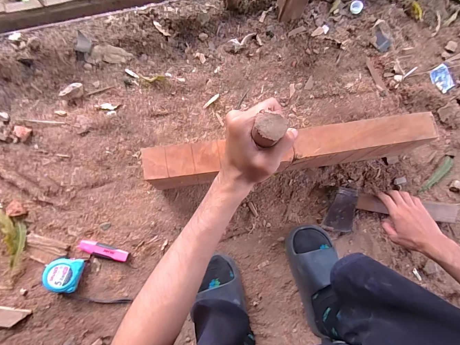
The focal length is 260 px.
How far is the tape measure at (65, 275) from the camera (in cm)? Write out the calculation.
Edge pixels: (41, 275), (81, 275)
Physical span ≈ 8.1 cm
Span in the image = 81 − 41 = 40 px
Distance from the camera = focal length × physical span ÷ span in the image = 260 × 8.1 ÷ 40 = 52.6 cm
